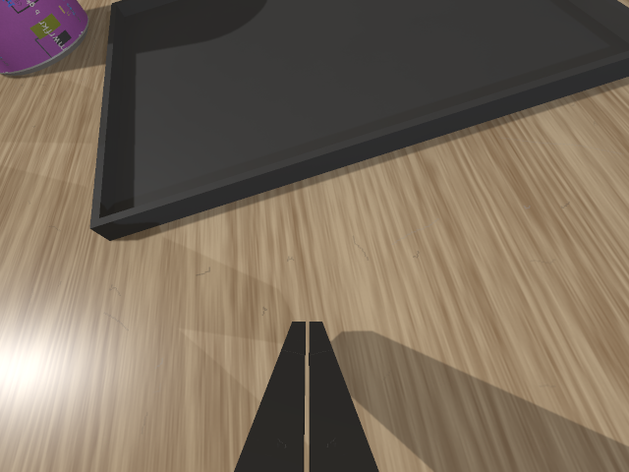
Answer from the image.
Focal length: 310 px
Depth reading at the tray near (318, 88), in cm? 15.1 centimetres.
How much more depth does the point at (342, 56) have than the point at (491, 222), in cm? 5.0 centimetres.
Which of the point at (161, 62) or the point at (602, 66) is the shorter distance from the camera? The point at (602, 66).
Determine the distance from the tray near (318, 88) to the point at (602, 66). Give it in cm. 11.5 centimetres.
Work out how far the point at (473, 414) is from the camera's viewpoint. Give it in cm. 8.5 centimetres.
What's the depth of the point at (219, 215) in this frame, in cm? 12.9 centimetres.
